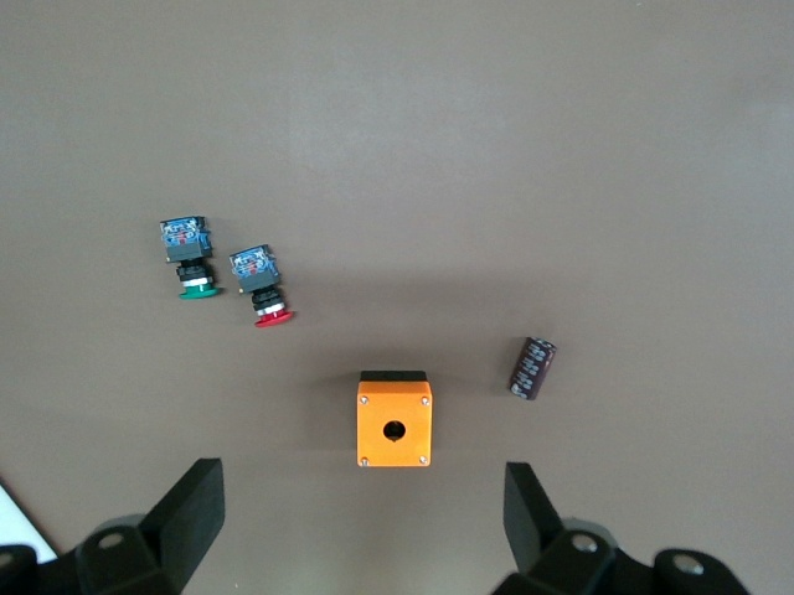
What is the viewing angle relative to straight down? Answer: 13 degrees
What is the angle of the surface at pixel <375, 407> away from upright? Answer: 87 degrees
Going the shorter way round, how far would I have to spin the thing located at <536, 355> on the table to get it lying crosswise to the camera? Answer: 70 degrees
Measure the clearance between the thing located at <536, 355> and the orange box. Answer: 9.3 centimetres
